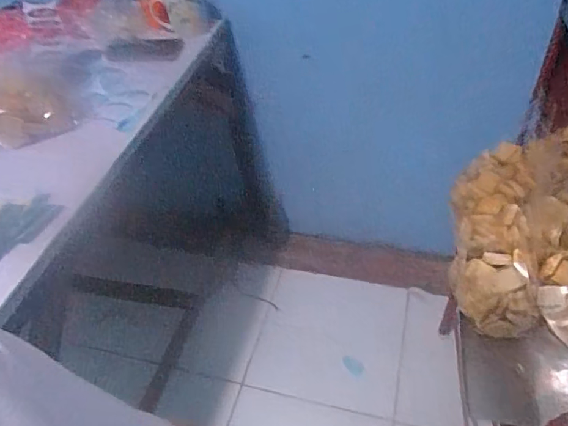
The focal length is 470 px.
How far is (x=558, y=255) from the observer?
0.621 metres

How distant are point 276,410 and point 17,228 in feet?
2.706

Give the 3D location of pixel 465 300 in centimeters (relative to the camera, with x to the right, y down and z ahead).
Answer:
(24.9, 12.0, 63.7)

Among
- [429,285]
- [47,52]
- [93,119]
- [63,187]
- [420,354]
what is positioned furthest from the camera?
[429,285]

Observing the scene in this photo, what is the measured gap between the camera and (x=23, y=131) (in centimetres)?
80.3

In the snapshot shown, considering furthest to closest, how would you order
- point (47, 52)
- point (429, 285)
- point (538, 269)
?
point (429, 285) > point (47, 52) > point (538, 269)

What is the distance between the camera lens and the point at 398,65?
45.99 inches

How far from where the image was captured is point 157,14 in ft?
3.494

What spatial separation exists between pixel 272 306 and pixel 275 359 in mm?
168

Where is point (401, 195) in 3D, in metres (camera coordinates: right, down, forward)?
(0.377, -0.056, 1.495)

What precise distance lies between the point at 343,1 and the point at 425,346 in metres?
0.935

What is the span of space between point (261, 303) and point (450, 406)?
1.917 feet

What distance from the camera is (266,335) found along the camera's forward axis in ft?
4.427

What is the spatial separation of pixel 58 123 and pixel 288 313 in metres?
0.846

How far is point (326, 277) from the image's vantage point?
4.904 feet

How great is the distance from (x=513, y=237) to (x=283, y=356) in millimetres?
798

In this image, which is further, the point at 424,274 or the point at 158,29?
the point at 424,274

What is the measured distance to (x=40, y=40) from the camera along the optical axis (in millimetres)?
1170

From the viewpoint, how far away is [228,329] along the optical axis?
4.434 ft

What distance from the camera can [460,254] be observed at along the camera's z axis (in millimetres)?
681

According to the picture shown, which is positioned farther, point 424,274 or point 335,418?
point 424,274

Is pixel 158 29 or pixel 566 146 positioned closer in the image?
pixel 566 146

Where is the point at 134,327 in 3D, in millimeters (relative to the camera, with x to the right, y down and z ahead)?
(-405, 310, 1267)
